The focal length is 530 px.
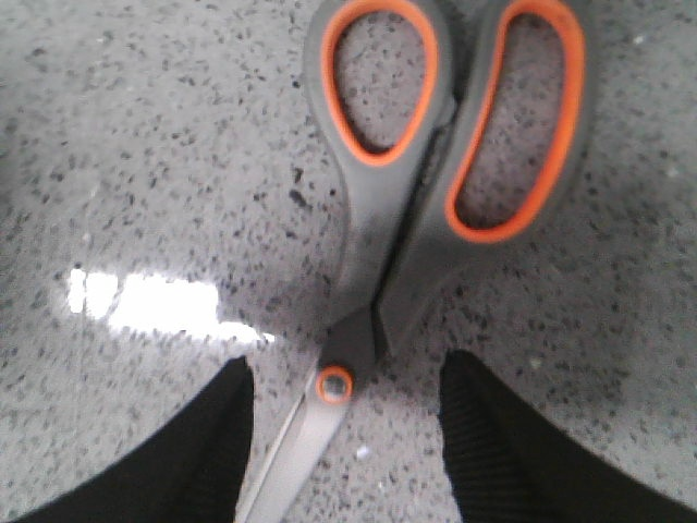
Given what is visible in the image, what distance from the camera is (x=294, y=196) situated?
15.4 cm

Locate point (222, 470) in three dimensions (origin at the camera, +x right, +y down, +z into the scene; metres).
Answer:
(-0.021, 0.036, 0.087)

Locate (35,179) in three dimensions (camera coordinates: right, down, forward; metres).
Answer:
(-0.093, -0.021, 0.157)

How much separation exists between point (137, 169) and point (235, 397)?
89mm

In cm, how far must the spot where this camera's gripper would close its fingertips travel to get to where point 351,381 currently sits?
3.2

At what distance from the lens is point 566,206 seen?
150 mm

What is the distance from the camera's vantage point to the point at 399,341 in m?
0.148

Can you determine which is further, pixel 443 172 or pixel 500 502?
pixel 443 172

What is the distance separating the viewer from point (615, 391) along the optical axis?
155mm

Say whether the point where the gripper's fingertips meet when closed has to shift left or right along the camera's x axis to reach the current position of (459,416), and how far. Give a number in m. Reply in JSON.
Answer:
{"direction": "right", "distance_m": 0.020}

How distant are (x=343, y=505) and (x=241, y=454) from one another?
0.076 m

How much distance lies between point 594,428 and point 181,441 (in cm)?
12.4

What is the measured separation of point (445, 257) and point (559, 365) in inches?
1.89

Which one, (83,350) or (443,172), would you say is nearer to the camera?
(443,172)

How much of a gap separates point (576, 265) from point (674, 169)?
0.120ft

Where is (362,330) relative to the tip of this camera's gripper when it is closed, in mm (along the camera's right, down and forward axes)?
(2, -10, 30)

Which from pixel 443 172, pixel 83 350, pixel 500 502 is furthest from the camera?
pixel 83 350

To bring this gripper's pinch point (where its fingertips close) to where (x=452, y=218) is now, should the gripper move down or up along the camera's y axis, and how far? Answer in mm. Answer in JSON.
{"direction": "up", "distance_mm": 40}

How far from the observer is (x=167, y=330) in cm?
15.9

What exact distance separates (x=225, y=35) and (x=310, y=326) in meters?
0.086

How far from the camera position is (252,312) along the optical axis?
0.158 m

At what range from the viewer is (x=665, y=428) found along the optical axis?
0.509 ft

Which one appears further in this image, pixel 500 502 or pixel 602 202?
pixel 602 202

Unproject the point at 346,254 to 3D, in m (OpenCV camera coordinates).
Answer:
(-0.002, 0.001, 0.145)

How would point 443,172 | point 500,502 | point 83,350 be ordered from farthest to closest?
point 83,350, point 443,172, point 500,502

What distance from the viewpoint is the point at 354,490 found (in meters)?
0.162

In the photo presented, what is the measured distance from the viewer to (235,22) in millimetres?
151
